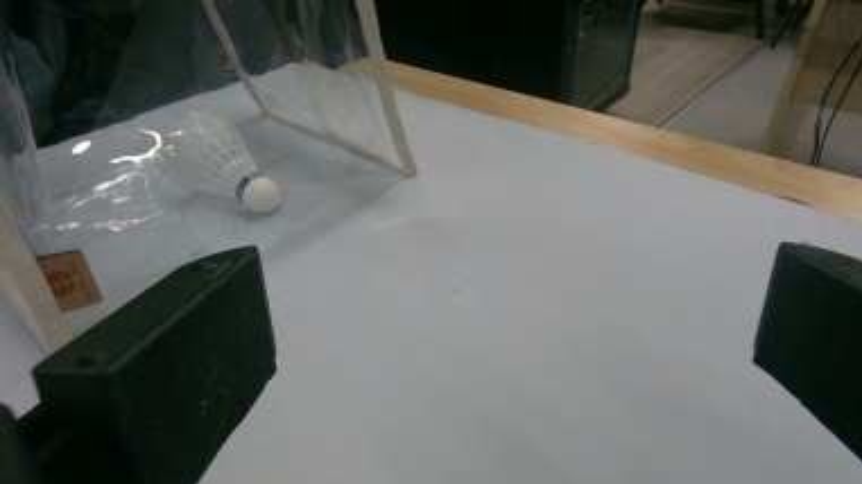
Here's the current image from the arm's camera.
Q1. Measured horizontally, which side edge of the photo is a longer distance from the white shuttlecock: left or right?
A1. Right

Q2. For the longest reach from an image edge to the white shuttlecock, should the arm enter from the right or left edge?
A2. Right

